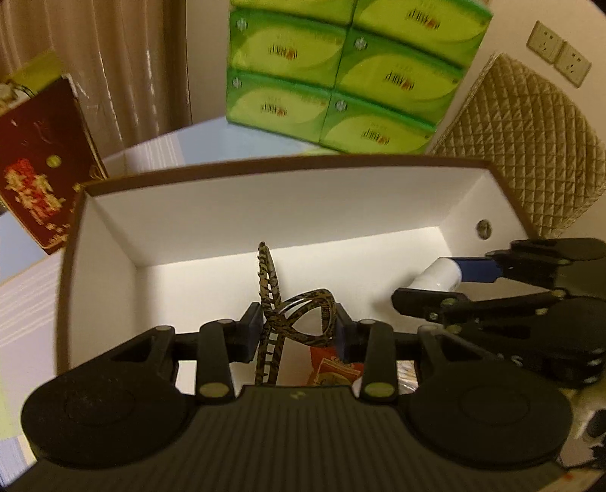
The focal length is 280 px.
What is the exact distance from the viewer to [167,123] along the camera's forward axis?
1134mm

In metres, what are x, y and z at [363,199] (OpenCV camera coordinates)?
(0.053, -0.036, 0.227)

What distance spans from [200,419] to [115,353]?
0.138ft

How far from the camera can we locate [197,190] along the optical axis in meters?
0.17

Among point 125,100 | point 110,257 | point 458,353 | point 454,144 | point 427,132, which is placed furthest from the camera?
point 125,100

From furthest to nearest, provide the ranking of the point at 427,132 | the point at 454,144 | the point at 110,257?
the point at 454,144, the point at 427,132, the point at 110,257

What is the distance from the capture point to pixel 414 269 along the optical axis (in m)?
0.28

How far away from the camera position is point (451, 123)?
25.62 inches

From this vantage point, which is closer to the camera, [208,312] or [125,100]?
[208,312]

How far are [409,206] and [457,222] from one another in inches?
3.05

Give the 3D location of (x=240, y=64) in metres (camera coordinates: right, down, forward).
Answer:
(-0.069, -0.212, 0.283)

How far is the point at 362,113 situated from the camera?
0.991 ft

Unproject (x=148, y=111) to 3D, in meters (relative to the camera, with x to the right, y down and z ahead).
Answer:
(-0.655, -0.576, 1.012)

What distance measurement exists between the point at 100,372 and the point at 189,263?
19.6 cm

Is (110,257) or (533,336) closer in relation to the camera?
(533,336)

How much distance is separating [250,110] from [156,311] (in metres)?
0.26

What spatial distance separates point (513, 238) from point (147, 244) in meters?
0.32

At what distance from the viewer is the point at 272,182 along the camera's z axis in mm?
185

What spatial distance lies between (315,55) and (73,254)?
288 mm

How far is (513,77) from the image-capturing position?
1.442 feet

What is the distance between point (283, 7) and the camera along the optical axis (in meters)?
0.21

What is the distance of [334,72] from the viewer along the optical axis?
270mm

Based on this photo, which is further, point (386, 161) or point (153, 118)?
point (153, 118)
